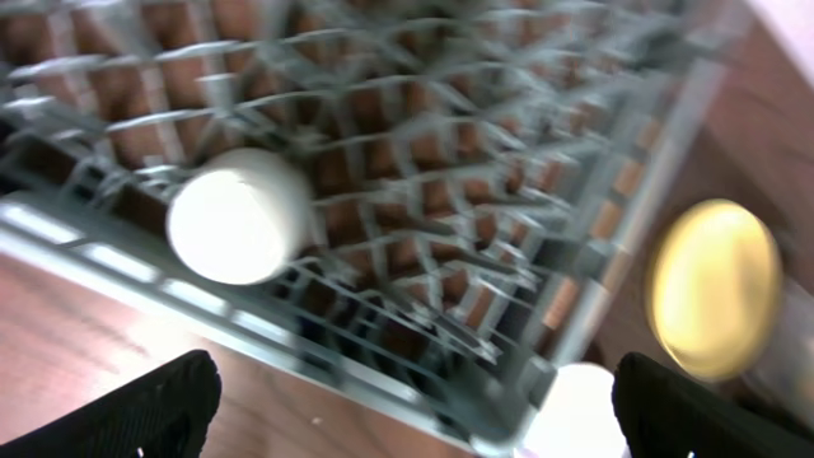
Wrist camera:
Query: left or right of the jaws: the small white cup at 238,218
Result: left
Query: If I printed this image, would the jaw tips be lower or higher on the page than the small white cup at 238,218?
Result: lower
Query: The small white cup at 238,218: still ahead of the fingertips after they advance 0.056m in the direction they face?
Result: yes
